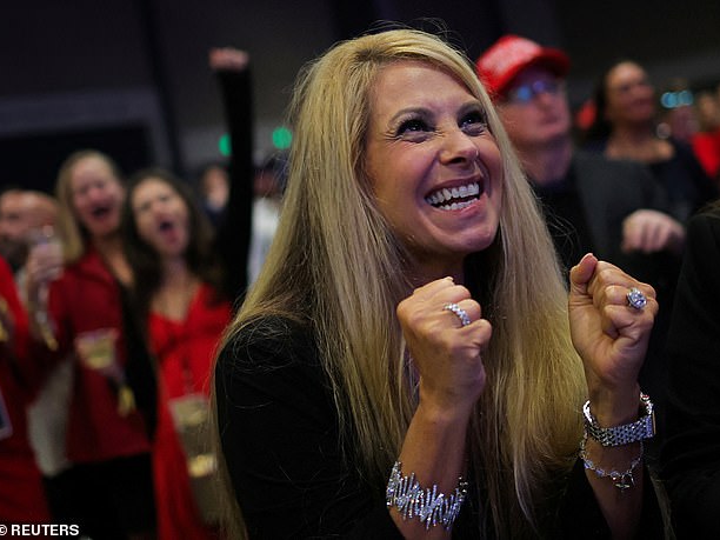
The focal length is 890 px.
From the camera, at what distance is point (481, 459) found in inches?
60.6

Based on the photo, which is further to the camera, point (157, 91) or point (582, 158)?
point (157, 91)

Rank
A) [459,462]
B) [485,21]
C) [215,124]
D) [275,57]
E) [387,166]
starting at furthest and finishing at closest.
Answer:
1. [215,124]
2. [275,57]
3. [485,21]
4. [387,166]
5. [459,462]

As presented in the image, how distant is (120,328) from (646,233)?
1.90m

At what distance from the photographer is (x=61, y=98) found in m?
8.11

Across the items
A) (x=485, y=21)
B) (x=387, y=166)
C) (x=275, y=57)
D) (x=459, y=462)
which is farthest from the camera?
(x=275, y=57)

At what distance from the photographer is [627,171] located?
2858 mm

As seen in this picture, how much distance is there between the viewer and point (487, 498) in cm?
151

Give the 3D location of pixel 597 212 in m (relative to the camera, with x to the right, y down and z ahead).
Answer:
(0.74, -0.18, 2.76)

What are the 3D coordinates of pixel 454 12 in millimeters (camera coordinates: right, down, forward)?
(411, -1117, 3846)

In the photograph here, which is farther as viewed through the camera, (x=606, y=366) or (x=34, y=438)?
(x=34, y=438)

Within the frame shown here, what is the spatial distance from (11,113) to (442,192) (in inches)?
284

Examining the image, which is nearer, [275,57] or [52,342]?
[52,342]

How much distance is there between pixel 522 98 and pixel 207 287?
1.35m

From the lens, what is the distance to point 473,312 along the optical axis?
1267mm

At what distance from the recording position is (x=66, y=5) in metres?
7.38

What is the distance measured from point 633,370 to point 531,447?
27cm

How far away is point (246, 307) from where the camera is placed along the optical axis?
5.44ft

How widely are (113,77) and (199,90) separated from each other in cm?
78

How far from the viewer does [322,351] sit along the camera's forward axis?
1521mm

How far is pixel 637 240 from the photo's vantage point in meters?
2.36

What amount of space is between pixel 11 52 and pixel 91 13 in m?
0.76

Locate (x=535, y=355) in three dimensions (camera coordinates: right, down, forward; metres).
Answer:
(0.32, 0.16, 1.63)
